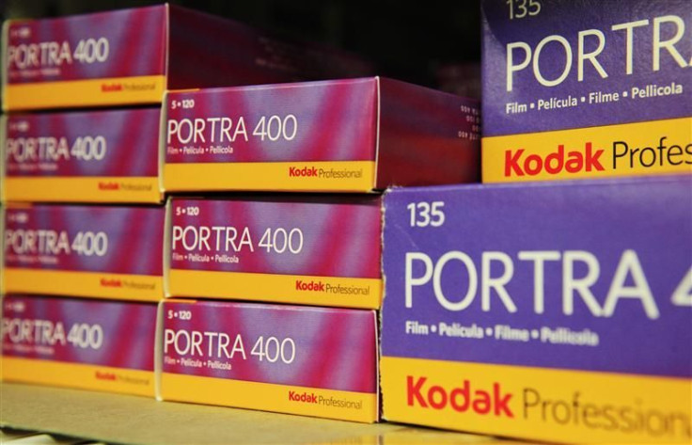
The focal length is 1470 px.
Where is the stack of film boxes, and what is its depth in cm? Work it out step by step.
Position in the image: (292, 238)
Edge pixels: (219, 402), (366, 77)
Size in the image = sqrt((366 - 219)**2 + (402 - 77)**2) = 357 px
Real size ~ 10.3 cm
Distance = focal length * real size / size in the image = 1470 * 10.3 / 357 = 42.4 cm
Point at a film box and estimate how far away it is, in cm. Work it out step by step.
Position in the image: (319, 136)
Edge pixels: (161, 139), (477, 134)
Size in the image = sqrt((477 - 161)**2 + (139 - 134)**2) = 316 px
Real size ~ 9.2 cm
Distance = focal length * real size / size in the image = 1470 * 9.2 / 316 = 42.8 cm
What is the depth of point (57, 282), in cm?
47.4
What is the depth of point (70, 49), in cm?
47.9
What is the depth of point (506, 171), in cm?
42.6
